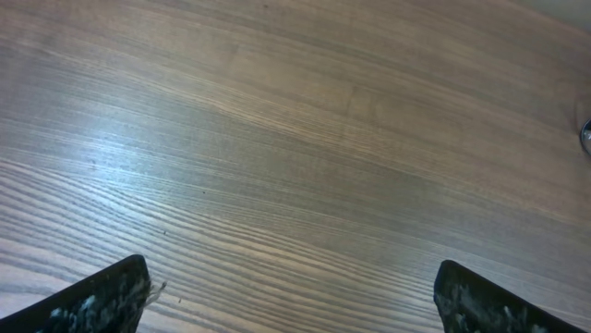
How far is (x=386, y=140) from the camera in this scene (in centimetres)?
39.5

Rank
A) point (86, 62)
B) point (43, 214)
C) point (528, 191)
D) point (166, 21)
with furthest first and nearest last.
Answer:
point (528, 191), point (166, 21), point (86, 62), point (43, 214)

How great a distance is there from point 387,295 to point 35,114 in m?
0.432

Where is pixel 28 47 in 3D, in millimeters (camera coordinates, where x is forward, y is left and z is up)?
(337, 304, 136)

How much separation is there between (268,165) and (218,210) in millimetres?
76

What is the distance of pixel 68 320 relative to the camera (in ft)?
0.205

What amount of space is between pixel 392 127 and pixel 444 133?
0.079 meters

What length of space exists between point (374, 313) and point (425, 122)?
0.842 ft

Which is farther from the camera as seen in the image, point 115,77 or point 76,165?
point 115,77

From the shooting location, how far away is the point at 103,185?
1.021 ft

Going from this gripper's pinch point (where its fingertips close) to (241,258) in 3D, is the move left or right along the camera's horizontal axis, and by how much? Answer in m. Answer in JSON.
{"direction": "left", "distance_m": 0.057}

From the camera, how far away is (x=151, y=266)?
29.8cm

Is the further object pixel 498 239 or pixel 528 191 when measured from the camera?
pixel 528 191

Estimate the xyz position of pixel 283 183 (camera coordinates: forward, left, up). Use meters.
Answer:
(0.350, 0.015, -0.019)

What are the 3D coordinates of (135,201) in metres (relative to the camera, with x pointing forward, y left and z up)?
(0.313, 0.168, -0.035)

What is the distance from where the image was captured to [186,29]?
38.4 centimetres

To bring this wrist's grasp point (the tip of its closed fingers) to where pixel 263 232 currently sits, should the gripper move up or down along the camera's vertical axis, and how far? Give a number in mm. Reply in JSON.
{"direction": "down", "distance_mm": 38}

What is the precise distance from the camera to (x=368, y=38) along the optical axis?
439mm

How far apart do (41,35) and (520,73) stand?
0.674 metres

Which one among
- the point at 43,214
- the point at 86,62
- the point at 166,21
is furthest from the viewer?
the point at 166,21

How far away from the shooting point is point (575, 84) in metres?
0.500

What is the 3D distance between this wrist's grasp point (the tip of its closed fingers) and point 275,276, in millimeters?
239

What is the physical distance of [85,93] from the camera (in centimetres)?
33.5

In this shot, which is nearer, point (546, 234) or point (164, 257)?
point (164, 257)

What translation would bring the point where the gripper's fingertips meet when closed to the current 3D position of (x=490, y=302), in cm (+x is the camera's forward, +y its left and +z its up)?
(-2.5, -4.7, 0.2)

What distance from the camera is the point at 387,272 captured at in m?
0.344

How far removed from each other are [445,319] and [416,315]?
0.289m
